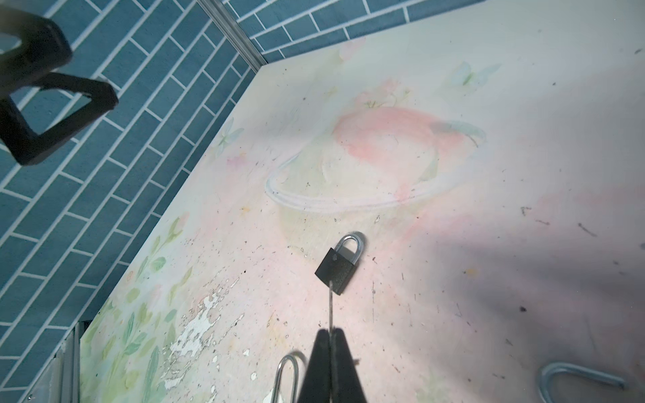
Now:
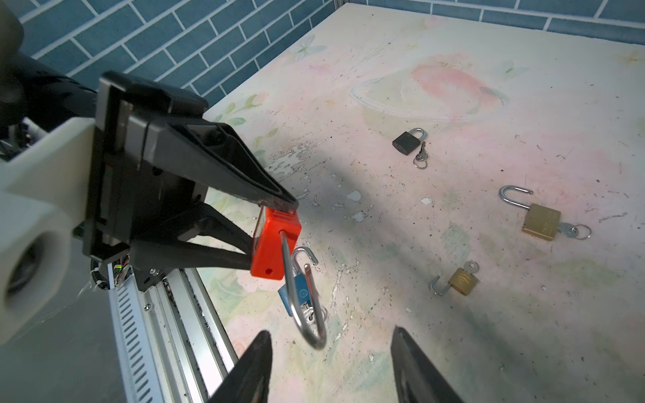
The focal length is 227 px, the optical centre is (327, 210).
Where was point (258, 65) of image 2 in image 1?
[188, 173]
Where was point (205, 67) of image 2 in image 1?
[126, 205]
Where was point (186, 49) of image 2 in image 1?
[94, 200]
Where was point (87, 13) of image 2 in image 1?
out of view
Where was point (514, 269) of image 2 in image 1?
out of view
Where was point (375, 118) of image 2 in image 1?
[295, 223]
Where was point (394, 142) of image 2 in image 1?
[317, 273]
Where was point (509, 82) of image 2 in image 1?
[473, 100]
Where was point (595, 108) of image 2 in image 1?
out of view
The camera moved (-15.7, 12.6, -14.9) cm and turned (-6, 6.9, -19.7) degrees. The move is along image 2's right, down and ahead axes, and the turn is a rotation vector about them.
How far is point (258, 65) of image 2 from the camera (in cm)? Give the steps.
Match in image 1: (188, 173)
Lens distortion: small, but non-square pixels can throw off triangulation
Depth by eye ≈ 68.0 cm
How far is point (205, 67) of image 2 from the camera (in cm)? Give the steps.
Match in image 1: (126, 205)
Lens distortion: small, but non-square pixels can throw off triangulation
Depth by eye ≈ 59.5 cm
